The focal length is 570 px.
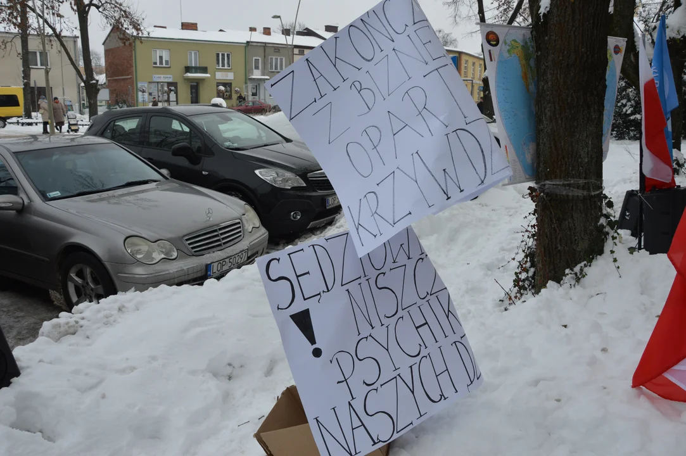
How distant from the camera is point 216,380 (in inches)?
123

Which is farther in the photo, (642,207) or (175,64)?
(175,64)

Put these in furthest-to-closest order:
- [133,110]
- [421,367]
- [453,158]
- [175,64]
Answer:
[175,64] → [133,110] → [421,367] → [453,158]

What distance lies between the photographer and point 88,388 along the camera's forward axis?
2.88 m

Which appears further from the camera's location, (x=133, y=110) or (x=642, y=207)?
(x=133, y=110)

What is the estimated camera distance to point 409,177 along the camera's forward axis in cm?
204

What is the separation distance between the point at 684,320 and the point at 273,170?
5002 mm

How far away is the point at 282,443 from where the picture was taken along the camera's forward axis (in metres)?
2.31

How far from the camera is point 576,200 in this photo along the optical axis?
11.6ft

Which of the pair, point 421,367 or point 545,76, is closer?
point 421,367

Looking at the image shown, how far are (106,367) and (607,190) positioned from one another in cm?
658

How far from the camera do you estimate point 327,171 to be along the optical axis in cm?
214

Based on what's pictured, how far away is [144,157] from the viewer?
747 cm

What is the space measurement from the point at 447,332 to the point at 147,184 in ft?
13.3

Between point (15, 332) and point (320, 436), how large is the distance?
3432 mm

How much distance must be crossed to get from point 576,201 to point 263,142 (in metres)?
4.87

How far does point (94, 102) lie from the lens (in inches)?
853

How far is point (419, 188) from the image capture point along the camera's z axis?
2.01 m

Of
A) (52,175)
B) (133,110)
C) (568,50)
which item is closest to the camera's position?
(568,50)

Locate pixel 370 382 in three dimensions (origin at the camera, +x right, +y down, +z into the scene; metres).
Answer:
(0.11, 0.63, 2.32)

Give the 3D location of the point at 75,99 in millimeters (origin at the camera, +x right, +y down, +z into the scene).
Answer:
(-25668, -12288, 54375)

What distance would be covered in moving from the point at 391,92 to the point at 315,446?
146 centimetres

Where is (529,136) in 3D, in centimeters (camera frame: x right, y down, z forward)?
(118, -58, 361)
